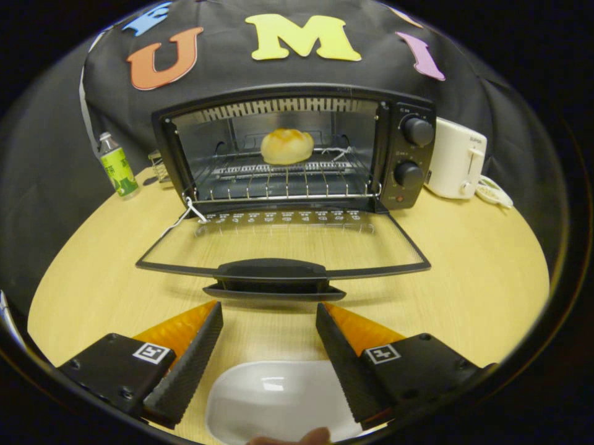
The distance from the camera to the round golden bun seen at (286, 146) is 0.23 meters.
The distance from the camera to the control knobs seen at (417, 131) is 0.16 meters.
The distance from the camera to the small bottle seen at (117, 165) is 0.29 meters.
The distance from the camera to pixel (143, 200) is 0.34 meters.
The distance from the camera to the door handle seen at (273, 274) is 0.15 meters.
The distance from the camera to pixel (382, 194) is 0.24 meters.
